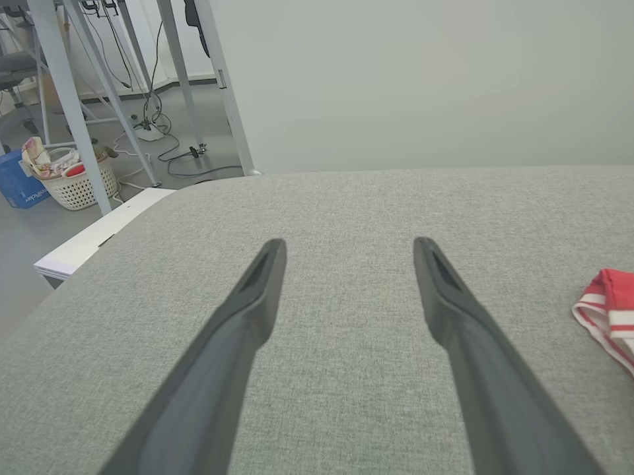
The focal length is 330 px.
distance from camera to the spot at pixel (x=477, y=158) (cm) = 59.2
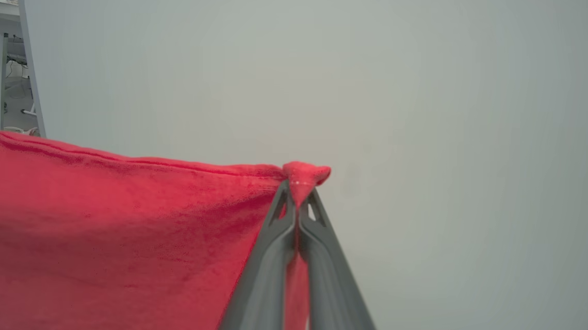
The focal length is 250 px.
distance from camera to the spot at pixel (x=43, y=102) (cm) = 55.4
